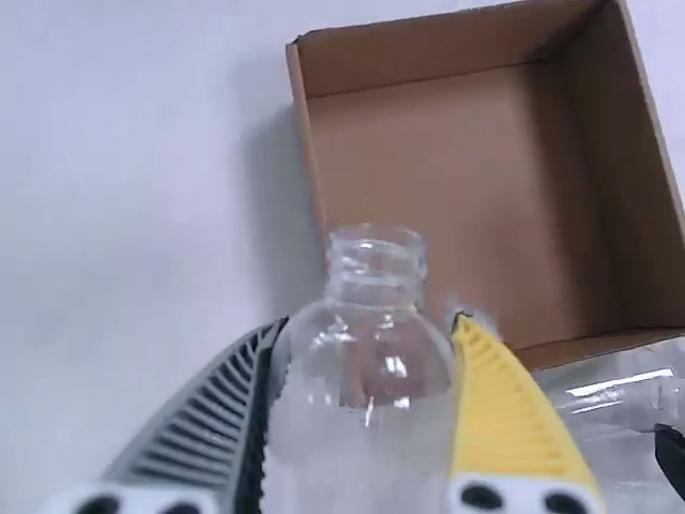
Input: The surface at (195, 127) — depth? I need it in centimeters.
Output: 27.6
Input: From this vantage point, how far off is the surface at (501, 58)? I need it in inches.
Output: 10.9
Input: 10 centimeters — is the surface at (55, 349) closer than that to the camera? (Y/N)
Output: N.
